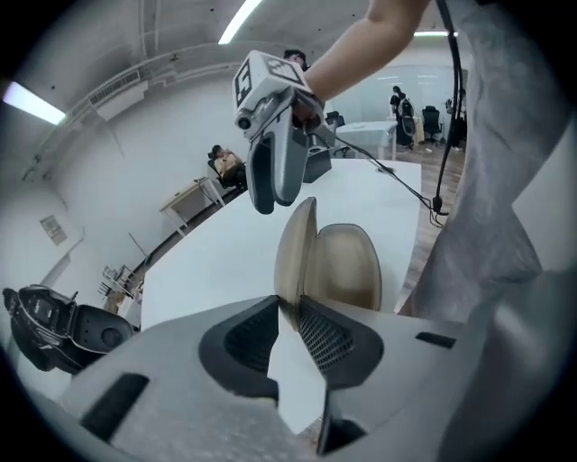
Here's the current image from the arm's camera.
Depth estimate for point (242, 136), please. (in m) approximately 2.84 m
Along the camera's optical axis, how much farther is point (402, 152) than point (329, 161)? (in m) approximately 1.76 m
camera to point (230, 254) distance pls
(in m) approximately 0.30 m
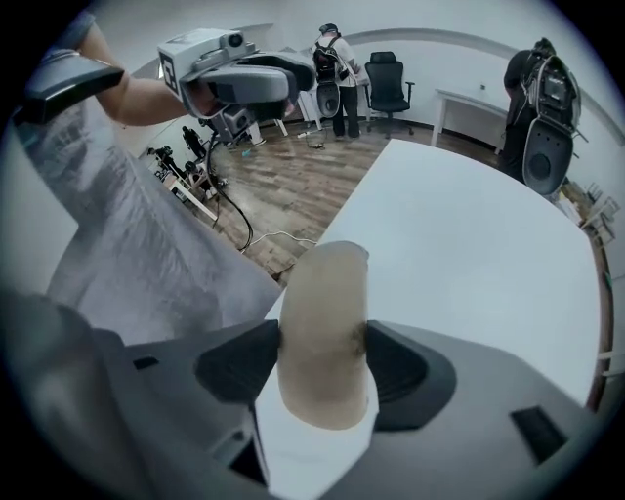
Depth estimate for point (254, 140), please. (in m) approximately 2.56 m
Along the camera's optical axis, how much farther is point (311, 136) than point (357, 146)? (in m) approximately 0.50 m
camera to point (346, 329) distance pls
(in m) approximately 0.08 m
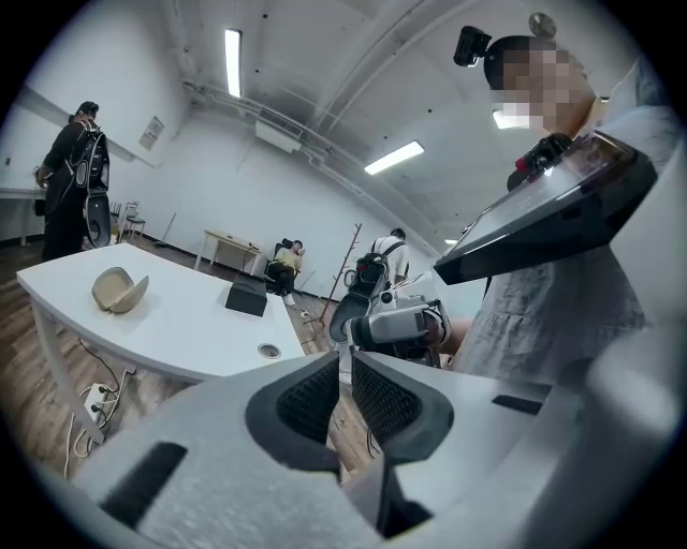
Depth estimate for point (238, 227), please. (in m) approximately 2.96 m
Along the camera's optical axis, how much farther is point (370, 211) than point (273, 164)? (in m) approximately 1.19 m
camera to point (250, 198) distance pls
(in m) approximately 2.93 m
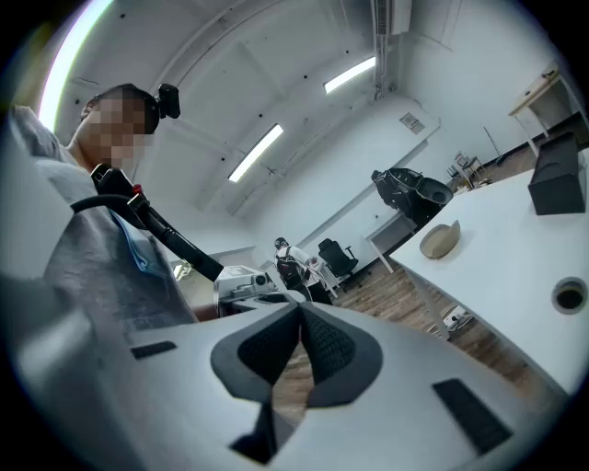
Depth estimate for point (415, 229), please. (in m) approximately 2.49 m
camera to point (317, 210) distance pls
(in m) approximately 3.11 m
